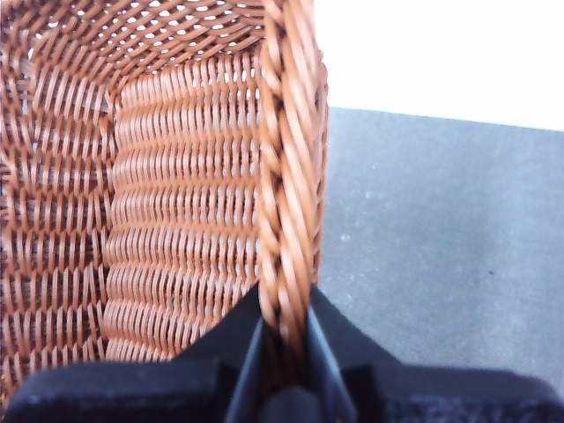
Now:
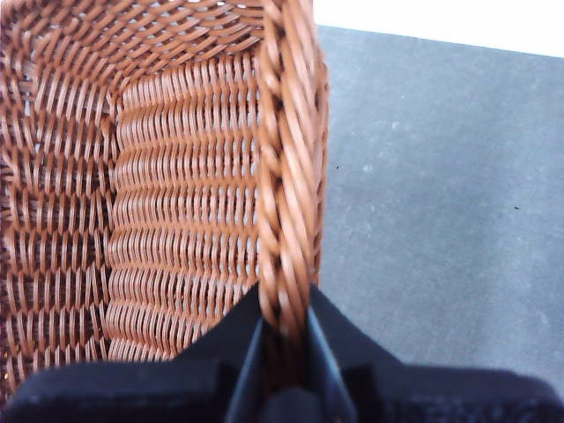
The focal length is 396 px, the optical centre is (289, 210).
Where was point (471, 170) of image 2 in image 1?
[444, 236]
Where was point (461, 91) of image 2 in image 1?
[429, 159]
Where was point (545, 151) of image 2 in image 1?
[514, 214]
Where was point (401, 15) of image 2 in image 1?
[368, 91]
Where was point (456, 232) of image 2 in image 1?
[436, 299]
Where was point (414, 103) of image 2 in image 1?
[386, 172]
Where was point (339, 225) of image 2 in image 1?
hidden
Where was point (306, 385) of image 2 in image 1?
on the gripper
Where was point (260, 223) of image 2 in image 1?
moved
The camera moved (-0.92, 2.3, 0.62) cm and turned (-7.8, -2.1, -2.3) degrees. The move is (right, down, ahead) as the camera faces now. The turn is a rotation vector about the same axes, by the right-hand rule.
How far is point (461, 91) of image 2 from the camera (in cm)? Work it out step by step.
In image 1: (429, 159)
Lens distortion: small
Corrected for the turn = (429, 159) rotated by (7.8, 2.1, 2.3) degrees = (453, 108)
Parallax in y = 108 - 91 = 17 px
Pixels from centre = 108 - 210 = -102 px
Depth = (focal length * move down - pixels from centre * move ahead) / parallax = (396 * 2.3 - (-102) * 0.62) / 17 = (910.8 - (-63.24)) / 17 = 974.04 / 17 = 57.3 cm
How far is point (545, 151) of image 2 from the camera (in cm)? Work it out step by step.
In image 1: (514, 214)
Lens distortion: small
Corrected for the turn = (514, 214) rotated by (7.8, 2.1, 2.3) degrees = (536, 169)
Parallax in y = 169 - 151 = 18 px
Pixels from centre = 169 - 210 = -41 px
Depth = (focal length * move down - pixels from centre * move ahead) / parallax = (396 * 2.3 - (-41) * 0.62) / 18 = (910.8 - (-25.42)) / 18 = 936.22 / 18 = 52.0 cm
